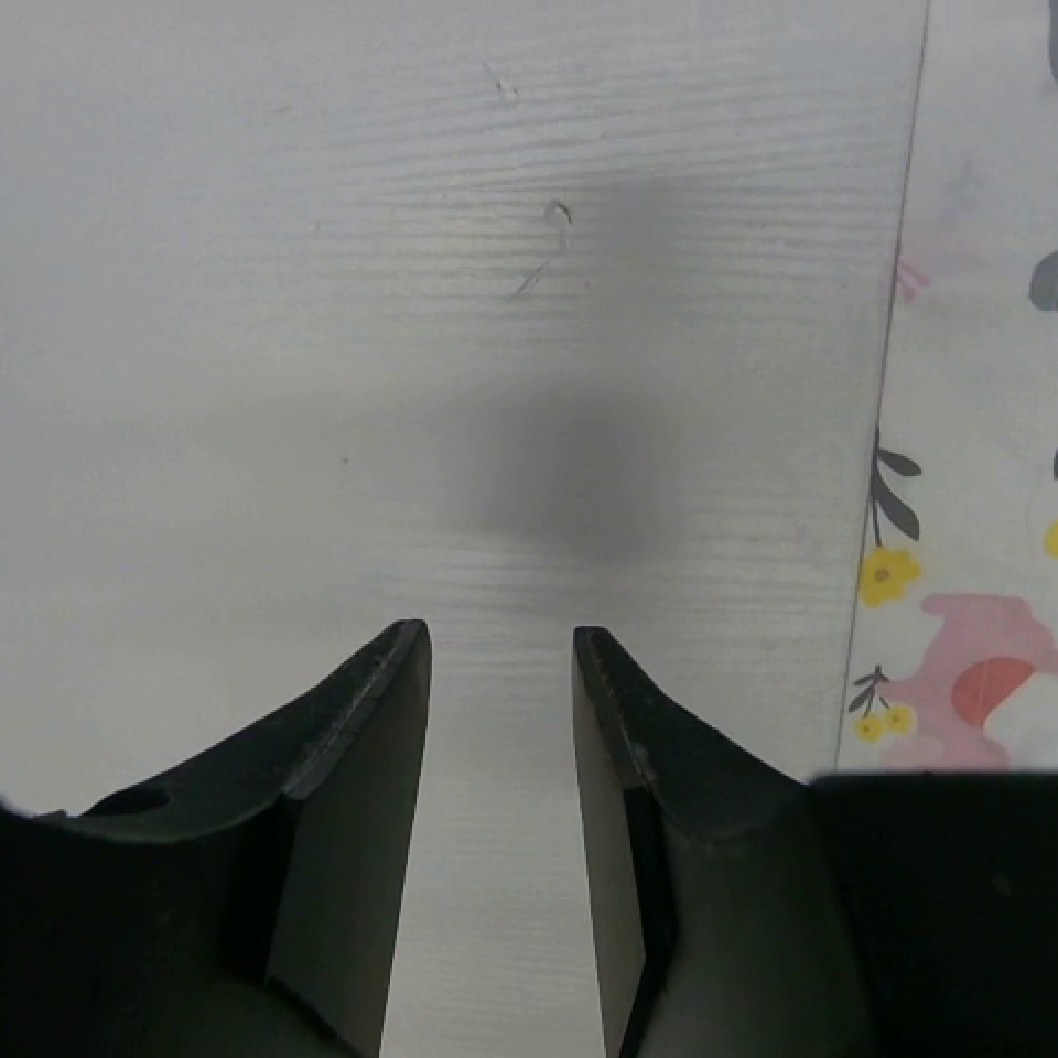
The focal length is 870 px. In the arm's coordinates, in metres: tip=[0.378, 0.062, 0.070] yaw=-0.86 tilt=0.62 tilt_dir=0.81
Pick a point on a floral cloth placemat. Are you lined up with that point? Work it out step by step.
Floral cloth placemat: at (1052, 618)
Where the gripper would land if lowered vertically: (523, 555)
Error right in the picture ~ 0.119 m
Error up in the picture ~ -0.010 m
Picture right, in the arm's axes = (cos(yaw), sin(yaw)) = (cos(-0.86), sin(-0.86)) = (0.652, -0.758)
Picture up, in the arm's axes = (-sin(yaw), cos(yaw)) = (0.758, 0.652)
Move = error right * picture right + error up * picture up = 0.119 * (0.652, -0.758) + (-0.010) * (0.758, 0.652) = (0.070, -0.097) m
New position = tip + move = (0.378, 0.062) + (0.070, -0.097) = (0.448, -0.035) m
Length of the move = sqrt(0.070**2 + (-0.097)**2) = 0.120 m
Lined up (within 0.02 m)? 0.120 >= 0.02, so no
